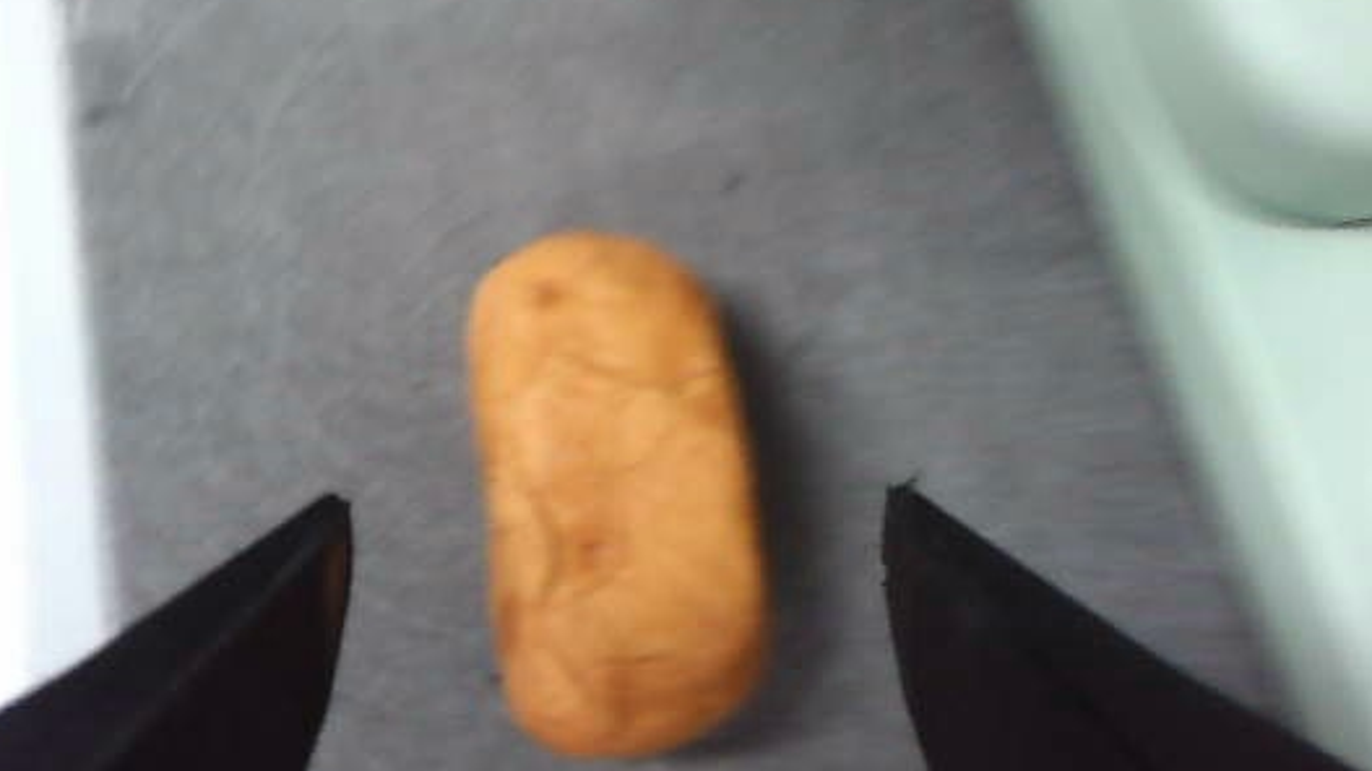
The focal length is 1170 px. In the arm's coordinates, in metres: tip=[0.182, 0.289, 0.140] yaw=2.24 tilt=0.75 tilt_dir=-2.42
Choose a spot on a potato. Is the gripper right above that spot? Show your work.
Potato: pixel (620, 480)
Going straight down, the gripper lands at: (637, 595)
Error right in the image ~ -0.003 m
Error up in the image ~ 0.019 m
Image right, in the arm's axes = (cos(yaw), sin(yaw)) = (cos(2.24), sin(2.24)) = (-0.620, 0.784)
Image up, in the arm's axes = (-sin(yaw), cos(yaw)) = (-0.784, -0.620)
Move = error right * image right + error up * image up = -0.003 * (-0.620, 0.784) + 0.019 * (-0.784, -0.620) = (-0.013, -0.014) m
New position = tip + move = (0.182, 0.289) + (-0.013, -0.014) = (0.169, 0.275) m
Distance to move = sqrt((-0.013)**2 + (-0.014)**2) = 0.019 m
Lined up (within 0.02 m)? 0.019 < 0.02, so yes
